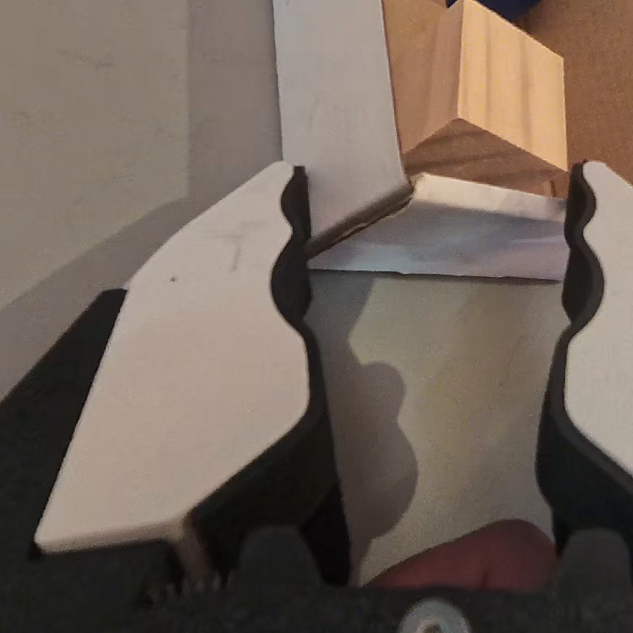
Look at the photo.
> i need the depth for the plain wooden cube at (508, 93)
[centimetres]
14.5 centimetres
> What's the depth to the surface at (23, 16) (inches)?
5.4 inches
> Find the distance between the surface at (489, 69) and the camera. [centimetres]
14.3 centimetres
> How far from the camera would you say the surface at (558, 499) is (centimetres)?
7.5 centimetres
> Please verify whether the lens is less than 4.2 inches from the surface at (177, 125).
No
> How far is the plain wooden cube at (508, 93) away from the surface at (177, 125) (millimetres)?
81 millimetres
